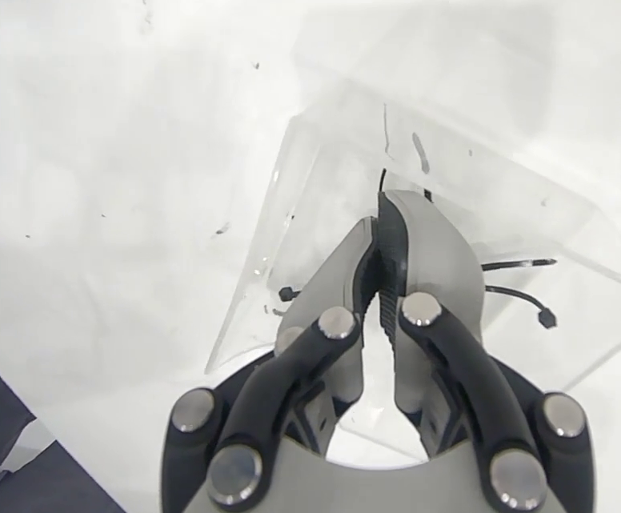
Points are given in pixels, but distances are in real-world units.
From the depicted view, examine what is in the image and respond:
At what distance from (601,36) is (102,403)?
0.30 meters

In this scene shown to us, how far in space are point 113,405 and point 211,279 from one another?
0.462ft

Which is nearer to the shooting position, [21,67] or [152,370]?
[21,67]

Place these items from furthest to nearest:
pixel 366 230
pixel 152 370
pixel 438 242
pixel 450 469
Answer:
pixel 152 370 → pixel 366 230 → pixel 438 242 → pixel 450 469

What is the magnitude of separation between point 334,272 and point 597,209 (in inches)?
3.24

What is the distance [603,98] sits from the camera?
8.7 centimetres

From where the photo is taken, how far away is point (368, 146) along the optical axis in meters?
0.11

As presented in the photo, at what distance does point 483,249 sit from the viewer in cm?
12.2

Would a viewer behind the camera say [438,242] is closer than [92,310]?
Yes

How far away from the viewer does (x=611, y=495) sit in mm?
185

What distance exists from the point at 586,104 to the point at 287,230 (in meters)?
0.10

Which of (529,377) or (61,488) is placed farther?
(61,488)

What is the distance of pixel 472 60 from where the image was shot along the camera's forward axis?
0.09 meters

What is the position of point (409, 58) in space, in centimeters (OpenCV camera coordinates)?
(2.7, -5.3, 9.5)

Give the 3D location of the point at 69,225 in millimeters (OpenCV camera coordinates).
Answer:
(-98, -13, 168)

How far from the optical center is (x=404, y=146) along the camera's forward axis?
0.360 feet

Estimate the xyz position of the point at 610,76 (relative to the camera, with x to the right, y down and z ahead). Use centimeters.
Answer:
(7.8, -4.6, 8.4)

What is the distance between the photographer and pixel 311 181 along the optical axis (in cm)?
12.5

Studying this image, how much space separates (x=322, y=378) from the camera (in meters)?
0.08

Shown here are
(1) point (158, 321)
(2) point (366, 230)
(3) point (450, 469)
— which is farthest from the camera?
(1) point (158, 321)

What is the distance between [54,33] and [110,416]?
0.22m

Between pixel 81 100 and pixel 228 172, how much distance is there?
0.06 metres

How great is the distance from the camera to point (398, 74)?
0.323 ft
